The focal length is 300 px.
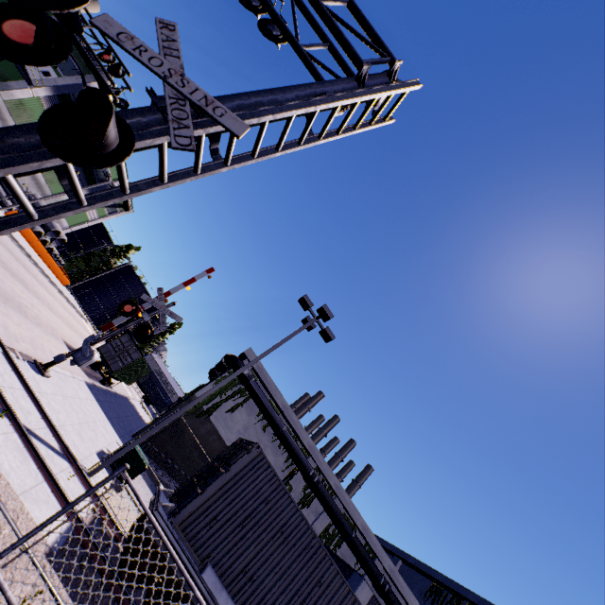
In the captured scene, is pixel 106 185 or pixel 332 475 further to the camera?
pixel 106 185

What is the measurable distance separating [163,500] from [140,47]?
31.4 ft

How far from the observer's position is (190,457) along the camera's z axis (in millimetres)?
22969

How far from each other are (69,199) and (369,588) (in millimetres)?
22938

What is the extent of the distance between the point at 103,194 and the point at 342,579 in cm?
1055

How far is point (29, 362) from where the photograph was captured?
406 inches

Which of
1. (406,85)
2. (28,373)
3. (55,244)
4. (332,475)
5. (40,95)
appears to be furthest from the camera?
(55,244)

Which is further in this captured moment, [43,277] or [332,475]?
[43,277]

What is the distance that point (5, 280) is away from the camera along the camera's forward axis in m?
15.3

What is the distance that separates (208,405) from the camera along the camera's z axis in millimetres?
24578

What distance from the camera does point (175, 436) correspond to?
2302cm

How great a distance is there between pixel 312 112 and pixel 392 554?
4834cm

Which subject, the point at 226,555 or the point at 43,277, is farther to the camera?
the point at 43,277

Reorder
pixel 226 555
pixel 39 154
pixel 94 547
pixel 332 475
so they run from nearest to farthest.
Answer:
pixel 39 154, pixel 94 547, pixel 226 555, pixel 332 475

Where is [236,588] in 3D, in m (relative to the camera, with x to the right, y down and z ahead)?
(-1.58, 6.89, 7.29)

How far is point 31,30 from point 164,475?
73.3 ft

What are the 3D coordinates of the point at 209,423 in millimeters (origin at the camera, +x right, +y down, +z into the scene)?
(-7440, 9707, 24172)

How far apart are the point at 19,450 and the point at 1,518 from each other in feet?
7.61

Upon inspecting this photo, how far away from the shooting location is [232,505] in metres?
7.78

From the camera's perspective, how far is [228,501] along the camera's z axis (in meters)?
7.80

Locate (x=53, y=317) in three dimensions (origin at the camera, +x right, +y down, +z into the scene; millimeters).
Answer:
(-18412, 1083, 22359)

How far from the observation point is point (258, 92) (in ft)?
14.0

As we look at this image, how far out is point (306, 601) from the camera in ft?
25.3
